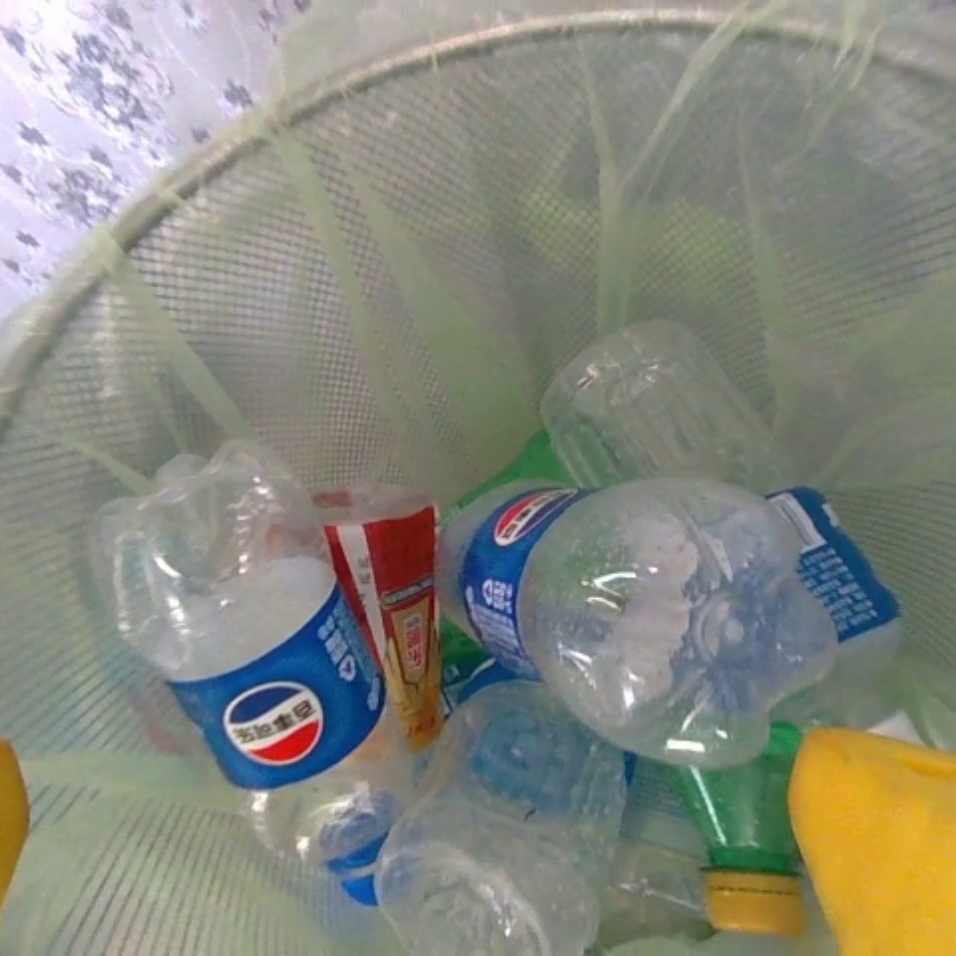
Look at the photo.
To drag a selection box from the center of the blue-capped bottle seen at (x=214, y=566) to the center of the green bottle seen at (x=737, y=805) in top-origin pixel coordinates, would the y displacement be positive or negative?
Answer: Positive
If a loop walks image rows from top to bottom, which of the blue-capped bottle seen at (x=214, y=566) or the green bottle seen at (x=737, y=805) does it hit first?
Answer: The blue-capped bottle
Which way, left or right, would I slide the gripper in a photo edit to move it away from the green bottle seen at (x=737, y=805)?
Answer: Left
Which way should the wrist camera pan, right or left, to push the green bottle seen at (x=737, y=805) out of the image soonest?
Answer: Left
